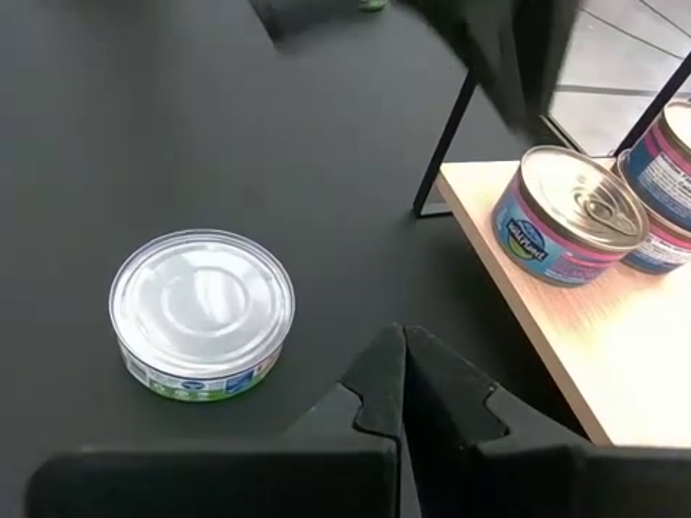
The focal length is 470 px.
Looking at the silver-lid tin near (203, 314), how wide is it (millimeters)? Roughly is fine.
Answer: 81mm
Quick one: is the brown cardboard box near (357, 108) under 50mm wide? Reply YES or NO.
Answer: I'd need a view that shows the brown cardboard box, and this one doesn't.
